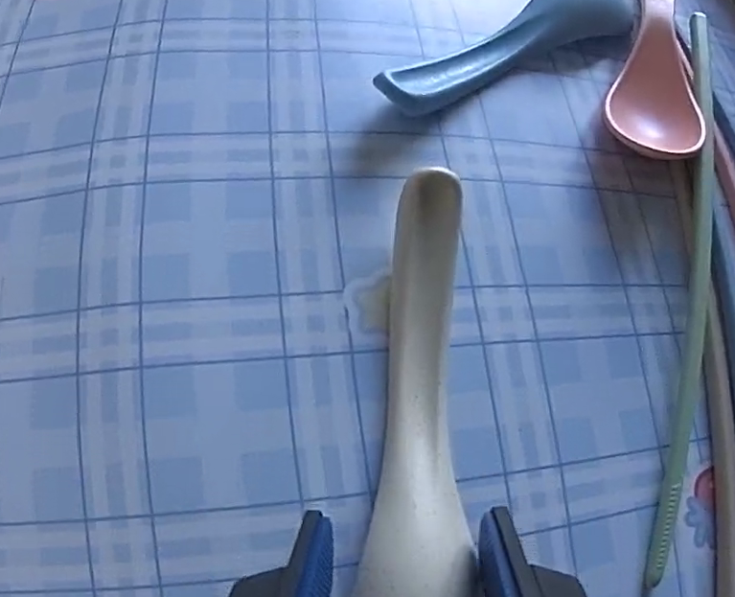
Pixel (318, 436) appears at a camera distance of 5.4 in.
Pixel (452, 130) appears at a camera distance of 7.1 in.
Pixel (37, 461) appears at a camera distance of 4.8 in.
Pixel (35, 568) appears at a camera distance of 4.4 in.
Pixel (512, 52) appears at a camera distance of 7.6 in.
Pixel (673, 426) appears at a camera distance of 6.0 in.
